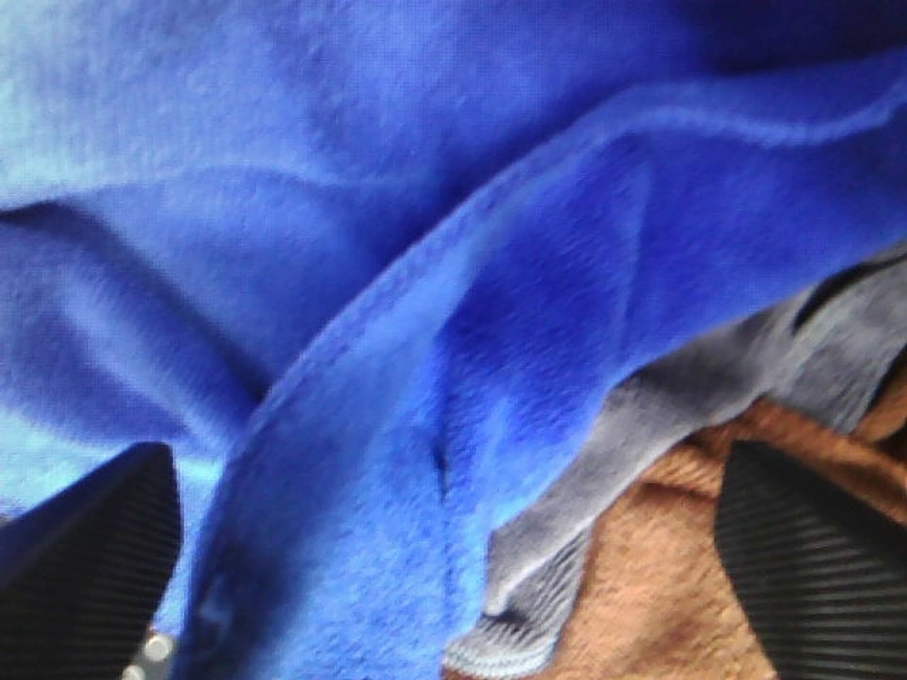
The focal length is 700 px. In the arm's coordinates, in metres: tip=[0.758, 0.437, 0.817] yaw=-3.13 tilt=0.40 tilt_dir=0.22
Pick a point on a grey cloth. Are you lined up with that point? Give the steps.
Grey cloth: pixel (819, 364)
Going straight down, the gripper lands at: (461, 473)
Error right in the picture ≈ 0.056 m
Error up in the picture ≈ 0.015 m
Picture right, in the arm's axes = (cos(yaw), sin(yaw)) = (cos(-3.13), sin(-3.13)) = (-1.000, -0.012)
Picture up, in the arm's axes = (-sin(yaw), cos(yaw)) = (0.012, -1.000)
Move = error right × picture right + error up × picture up = 0.056 × (-1.000, -0.012) + 0.015 × (0.012, -1.000) = (-0.056, -0.016) m
New position = tip + move = (0.758, 0.437) + (-0.056, -0.016) = (0.702, 0.421) m
Distance to move = √((-0.056)² + (-0.016)²) = 0.058 m
Lined up (within 0.02 m)? 0.058 ≥ 0.02, so no
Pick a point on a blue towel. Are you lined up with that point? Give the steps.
Blue towel: pixel (347, 251)
Going straight down, the gripper lands at: (461, 473)
Error right in the picture ≈ -0.026 m
Error up in the picture ≈ 0.036 m
Picture right, in the arm's axes = (cos(yaw), sin(yaw)) = (cos(-3.13), sin(-3.13)) = (-1.000, -0.012)
Picture up, in the arm's axes = (-sin(yaw), cos(yaw)) = (0.012, -1.000)
Move = error right × picture right + error up × picture up = -0.026 × (-1.000, -0.012) + 0.036 × (0.012, -1.000) = (0.026, -0.036) m
New position = tip + move = (0.758, 0.437) + (0.026, -0.036) = (0.784, 0.401) m
Distance to move = √(0.026² + (-0.036)²) = 0.044 m
Lined up (within 0.02 m)? 0.044 ≥ 0.02, so no
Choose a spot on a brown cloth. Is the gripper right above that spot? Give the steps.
Brown cloth: pixel (659, 615)
Going straight down, the gripper lands at: (461, 473)
Error right in the picture ≈ 0.038 m
Error up in the picture ≈ -0.037 m
Picture right, in the arm's axes = (cos(yaw), sin(yaw)) = (cos(-3.13), sin(-3.13)) = (-1.000, -0.012)
Picture up, in the arm's axes = (-sin(yaw), cos(yaw)) = (0.012, -1.000)
Move = error right × picture right + error up × picture up = 0.038 × (-1.000, -0.012) + (-0.037) × (0.012, -1.000) = (-0.038, 0.037) m
New position = tip + move = (0.758, 0.437) + (-0.038, 0.037) = (0.720, 0.474) m
Distance to move = √((-0.038)² + 0.037²) = 0.053 m
Lined up (within 0.02 m)? 0.053 ≥ 0.02, so no
